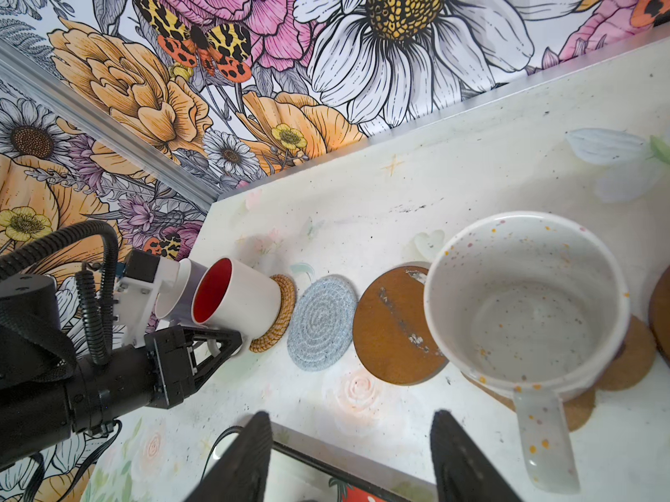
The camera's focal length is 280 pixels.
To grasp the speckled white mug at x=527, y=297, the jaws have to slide right.
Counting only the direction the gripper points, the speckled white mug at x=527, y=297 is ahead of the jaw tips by 12.0 centimeters.
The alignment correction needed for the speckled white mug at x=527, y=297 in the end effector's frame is 13.8 centimeters to the right and 3.0 centimeters down.
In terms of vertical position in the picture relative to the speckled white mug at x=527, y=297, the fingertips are further down.
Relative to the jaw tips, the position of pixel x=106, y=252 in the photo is higher.
